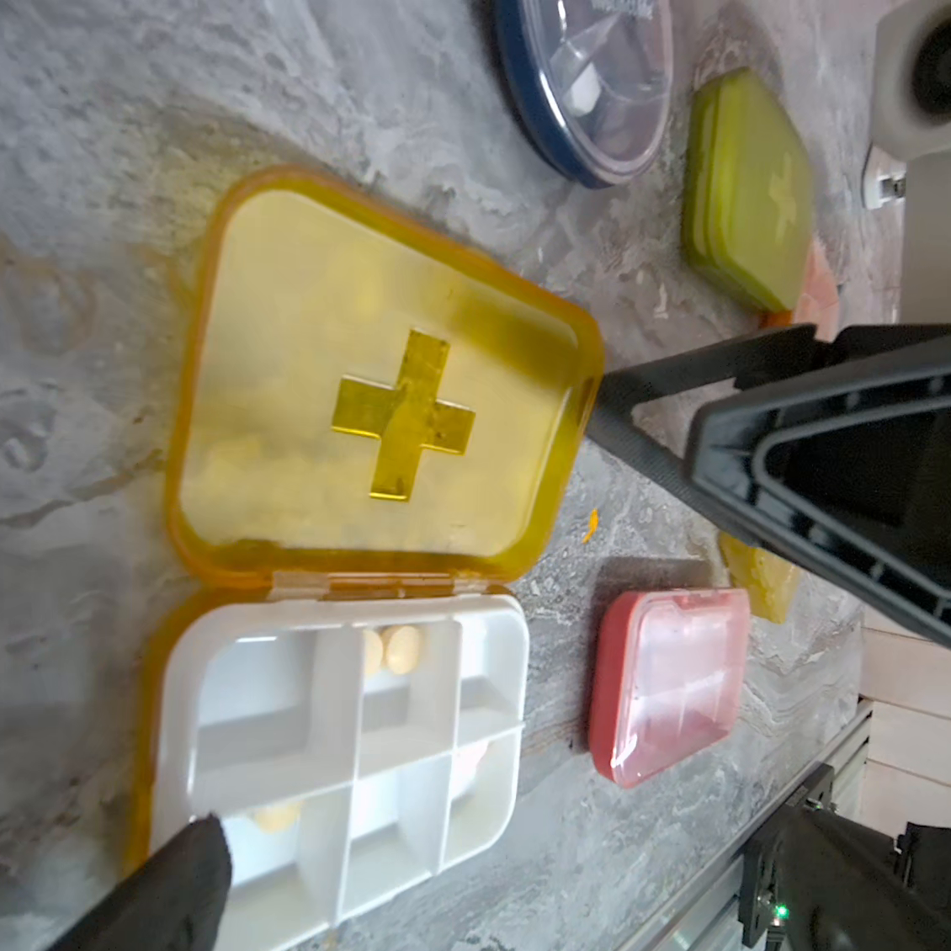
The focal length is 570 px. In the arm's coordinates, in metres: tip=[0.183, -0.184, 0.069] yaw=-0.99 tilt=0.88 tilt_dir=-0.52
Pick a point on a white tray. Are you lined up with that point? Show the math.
White tray: pixel (390, 751)
Spot straight below the gripper: (370, 755)
Gap right in the image ~ 0.006 m
Gap up in the image ~ -0.003 m
Image right, in the arm's axes = (cos(yaw), sin(yaw)) = (cos(-0.99), sin(-0.99)) = (0.549, -0.836)
Image up, in the arm's axes = (-sin(yaw), cos(yaw)) = (0.836, 0.549)
Move = gap right * image right + gap up * image up = 0.006 * (0.549, -0.836) + (-0.003) * (0.836, 0.549) = (0.001, -0.007) m
New position = tip + move = (0.183, -0.184) + (0.001, -0.007) = (0.184, -0.191) m
Distance to move = sqrt(0.001**2 + (-0.007)**2) = 0.007 m
Lined up (within 0.02 m)? 0.007 < 0.02, so yes
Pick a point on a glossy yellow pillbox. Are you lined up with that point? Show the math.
Glossy yellow pillbox: pixel (395, 376)
Spot straight below the gripper: (370, 755)
Gap right in the image ~ 0.019 m
Gap up in the image ~ 0.077 m
Image right, in the arm's axes = (cos(yaw), sin(yaw)) = (cos(-0.99), sin(-0.99)) = (0.549, -0.836)
Image up, in the arm's axes = (-sin(yaw), cos(yaw)) = (0.836, 0.549)
Move = gap right * image right + gap up * image up = 0.019 * (0.549, -0.836) + 0.077 * (0.836, 0.549) = (0.075, 0.026) m
New position = tip + move = (0.183, -0.184) + (0.075, 0.026) = (0.258, -0.158) m
Distance to move = sqrt(0.075**2 + 0.026**2) = 0.079 m
Lined up (within 0.02 m)? 0.079 >= 0.02, so no
